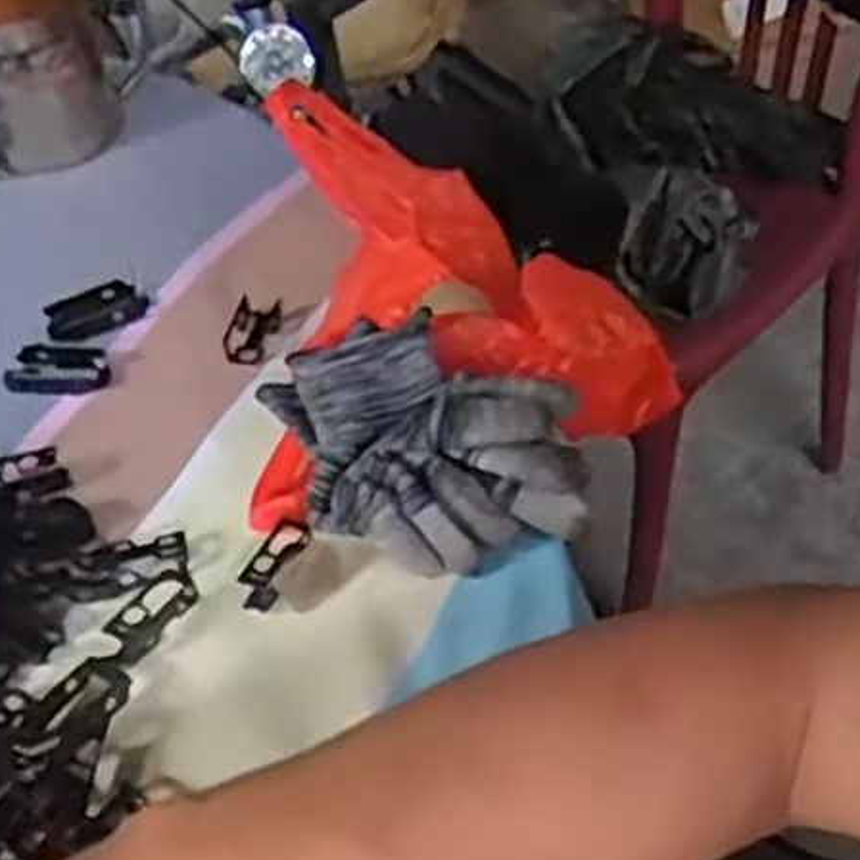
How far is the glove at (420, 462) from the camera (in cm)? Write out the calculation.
Opposite edges: (257, 399), (573, 399)
Real size ≈ 13.3 cm
Apparent size = 573 − 257 = 316 px
Focal length ≈ 1250 px
Depth = focal length × real size / apparent size = 1250 × 13.3 / 316 = 52.6 cm
